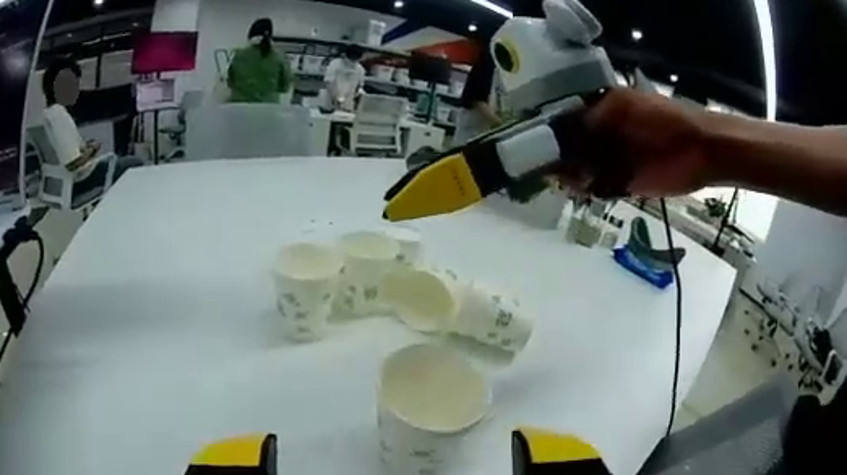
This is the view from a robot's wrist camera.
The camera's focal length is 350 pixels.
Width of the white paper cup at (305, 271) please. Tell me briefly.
Roughly 5.8 centimetres.

